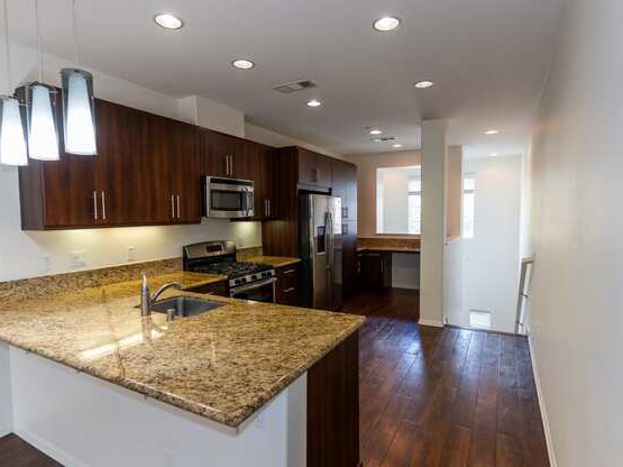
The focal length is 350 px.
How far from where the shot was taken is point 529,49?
250 centimetres

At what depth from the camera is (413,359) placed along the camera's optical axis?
3.49m

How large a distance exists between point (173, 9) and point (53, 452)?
110 inches

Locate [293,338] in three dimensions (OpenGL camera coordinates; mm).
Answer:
(-79, -469, -1571)

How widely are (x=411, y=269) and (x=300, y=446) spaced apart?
5.71 metres

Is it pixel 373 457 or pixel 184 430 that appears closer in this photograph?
pixel 184 430

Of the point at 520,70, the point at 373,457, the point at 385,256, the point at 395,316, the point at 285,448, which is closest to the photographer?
the point at 285,448

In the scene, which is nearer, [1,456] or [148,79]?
[1,456]

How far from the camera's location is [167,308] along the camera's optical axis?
245cm

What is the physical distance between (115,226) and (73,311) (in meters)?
0.79

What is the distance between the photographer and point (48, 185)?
2.27 m

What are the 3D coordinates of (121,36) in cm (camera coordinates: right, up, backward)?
(-124, 129, -231)

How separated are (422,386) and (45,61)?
384 cm

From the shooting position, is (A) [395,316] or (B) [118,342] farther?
(A) [395,316]

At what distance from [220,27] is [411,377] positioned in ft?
10.2

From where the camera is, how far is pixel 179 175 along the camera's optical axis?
3.15 m

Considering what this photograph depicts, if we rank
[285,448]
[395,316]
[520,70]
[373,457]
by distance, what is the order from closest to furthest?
[285,448]
[373,457]
[520,70]
[395,316]

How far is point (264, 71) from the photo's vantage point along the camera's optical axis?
9.43ft

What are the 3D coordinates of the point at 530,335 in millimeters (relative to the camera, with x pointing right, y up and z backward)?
(2323, -1078, -3711)

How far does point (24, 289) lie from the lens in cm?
242

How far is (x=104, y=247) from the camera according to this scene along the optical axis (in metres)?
2.91

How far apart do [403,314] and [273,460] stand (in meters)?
4.00

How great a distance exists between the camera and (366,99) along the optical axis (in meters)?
3.58
